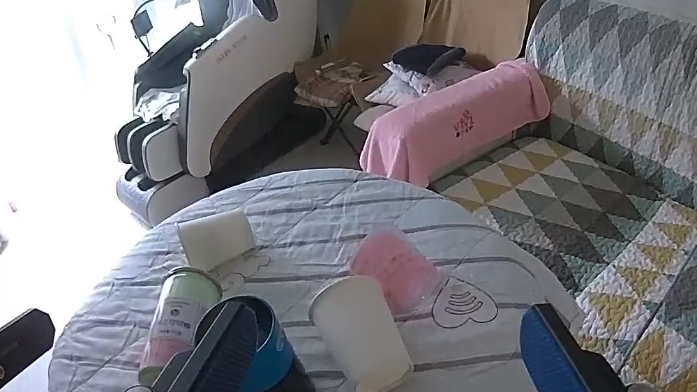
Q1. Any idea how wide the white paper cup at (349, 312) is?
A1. I'd estimate 6.0 centimetres.

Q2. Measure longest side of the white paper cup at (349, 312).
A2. I'd put the white paper cup at (349, 312) at 10.4 centimetres.

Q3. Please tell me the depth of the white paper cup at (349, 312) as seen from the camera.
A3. 35.1 centimetres or so.

